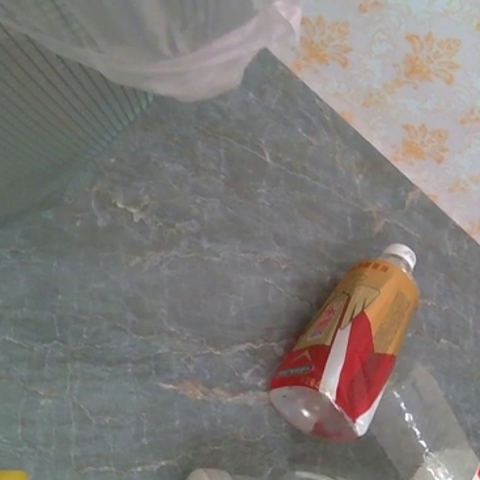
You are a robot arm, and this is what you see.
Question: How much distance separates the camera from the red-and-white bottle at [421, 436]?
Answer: 40.2 cm

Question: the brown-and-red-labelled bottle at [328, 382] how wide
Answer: 6.7 cm

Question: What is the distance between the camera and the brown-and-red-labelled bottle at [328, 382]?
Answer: 34.0 cm

